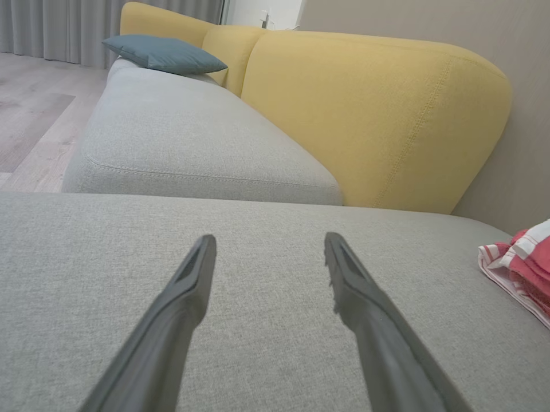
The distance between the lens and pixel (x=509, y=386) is 20.1 cm.
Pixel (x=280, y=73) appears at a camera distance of 110.2 cm.
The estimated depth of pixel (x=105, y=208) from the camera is 27.7 cm.
